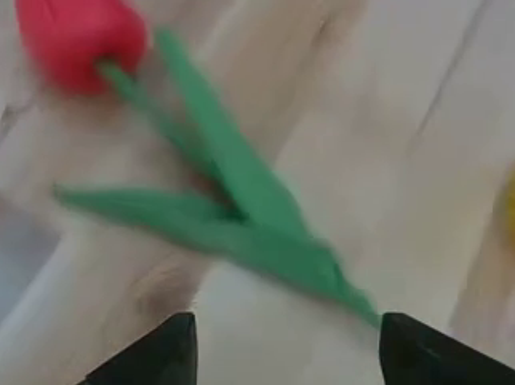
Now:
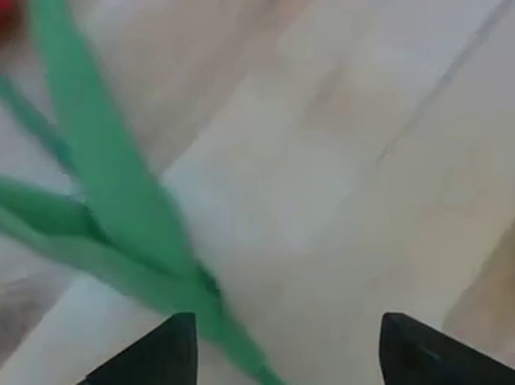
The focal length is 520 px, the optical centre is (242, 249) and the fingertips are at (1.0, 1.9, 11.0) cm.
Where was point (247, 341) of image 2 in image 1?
[356, 292]
